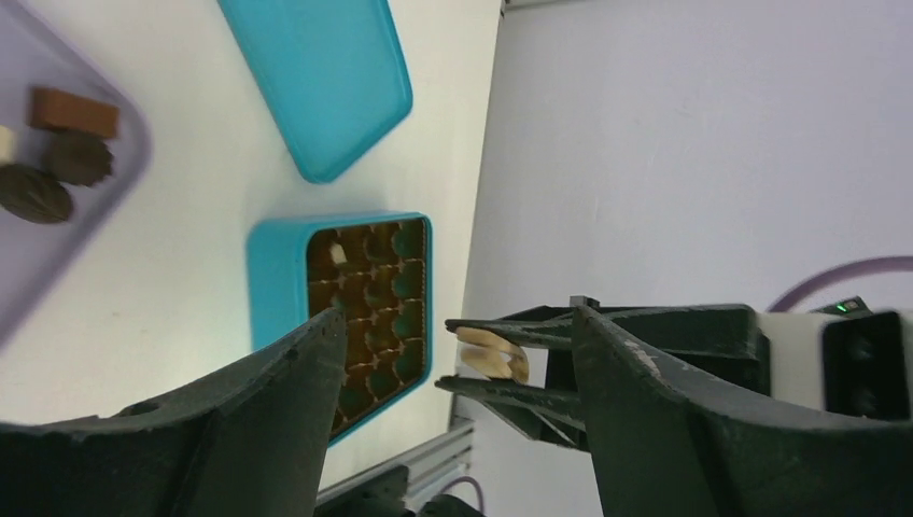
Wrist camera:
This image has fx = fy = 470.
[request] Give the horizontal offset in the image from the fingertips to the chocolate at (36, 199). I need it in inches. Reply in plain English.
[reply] About 8 inches left.
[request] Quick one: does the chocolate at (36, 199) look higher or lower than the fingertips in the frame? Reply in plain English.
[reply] The chocolate at (36, 199) is higher in the frame.
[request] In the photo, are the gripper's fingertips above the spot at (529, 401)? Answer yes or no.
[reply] Yes.
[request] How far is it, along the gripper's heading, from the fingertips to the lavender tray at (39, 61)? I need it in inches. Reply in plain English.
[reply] 6 inches more.
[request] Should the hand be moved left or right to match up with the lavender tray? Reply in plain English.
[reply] Left, as far as I can tell.
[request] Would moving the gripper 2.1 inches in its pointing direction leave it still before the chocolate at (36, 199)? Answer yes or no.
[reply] yes
